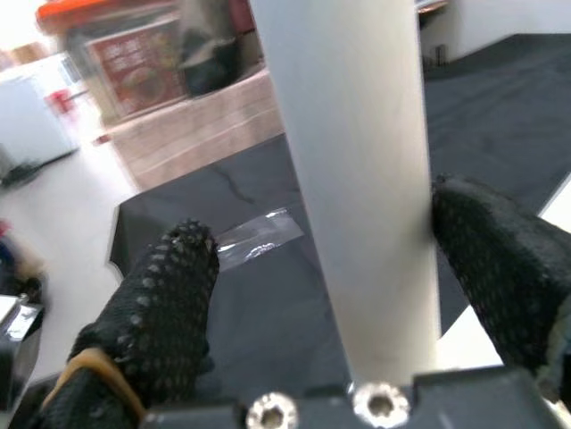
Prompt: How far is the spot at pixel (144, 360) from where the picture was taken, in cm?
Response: 6.1

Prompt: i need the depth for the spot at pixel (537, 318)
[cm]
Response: 6.0

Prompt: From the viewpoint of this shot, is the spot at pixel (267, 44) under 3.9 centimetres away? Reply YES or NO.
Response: NO

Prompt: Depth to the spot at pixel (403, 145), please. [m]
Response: 0.078

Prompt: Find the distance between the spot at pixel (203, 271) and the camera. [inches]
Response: 3.4

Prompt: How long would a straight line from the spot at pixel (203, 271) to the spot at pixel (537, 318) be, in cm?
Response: 6.7

